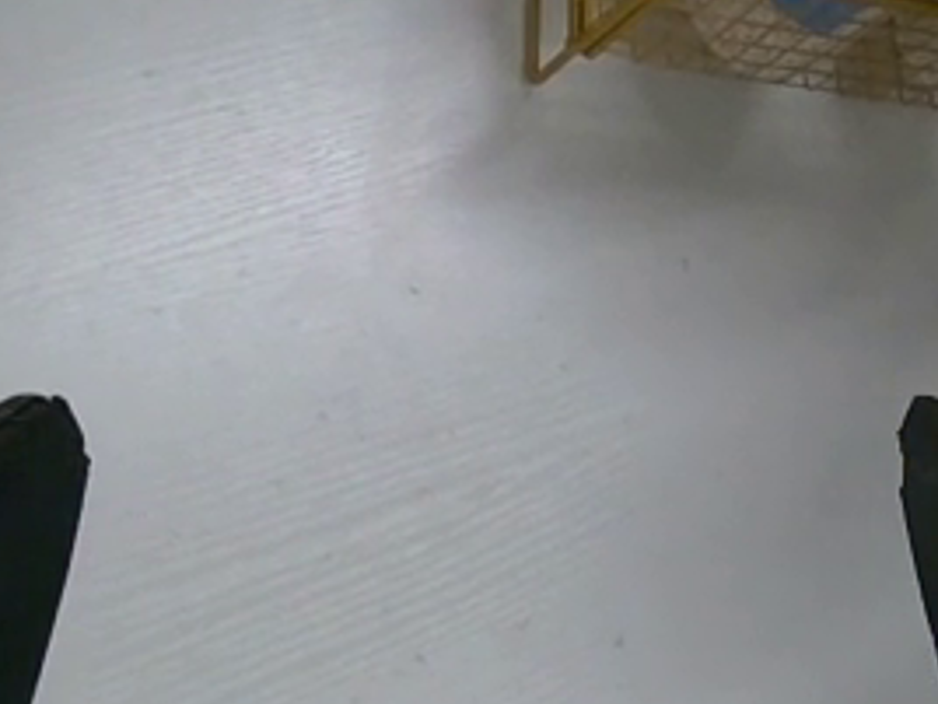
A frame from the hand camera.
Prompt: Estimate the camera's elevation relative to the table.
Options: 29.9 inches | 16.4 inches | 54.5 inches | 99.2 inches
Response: 16.4 inches

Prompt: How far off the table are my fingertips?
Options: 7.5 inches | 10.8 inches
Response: 10.8 inches

